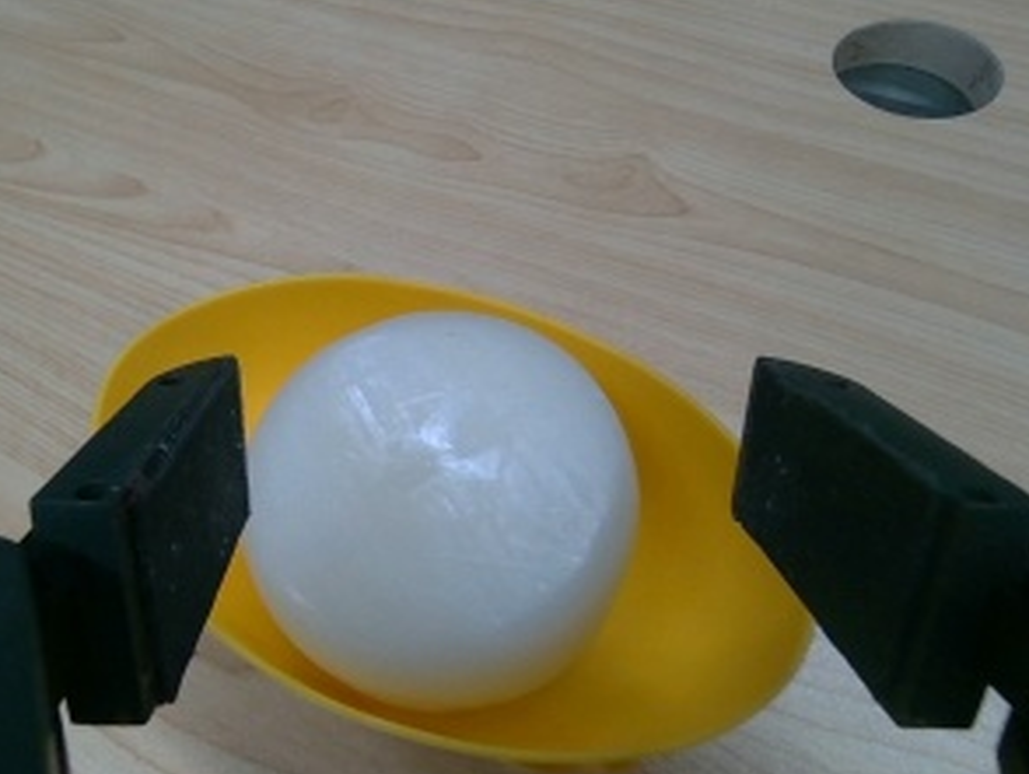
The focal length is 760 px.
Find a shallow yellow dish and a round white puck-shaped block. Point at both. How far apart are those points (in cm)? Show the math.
Shallow yellow dish: pixel (691, 656), depth: about 12.0 cm
Round white puck-shaped block: pixel (442, 530), depth: about 11.3 cm
Gap across the image: about 4.5 cm
Depth gap = 12.0 - 11.3 = 0.7 cm
Straight-line distance = sqrt(gap across the image^2 + depth gap^2) = sqrt(4.5^2 + 0.7^2) = 4.6 cm
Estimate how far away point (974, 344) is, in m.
0.192
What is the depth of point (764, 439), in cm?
9.4
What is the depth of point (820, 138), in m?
0.235
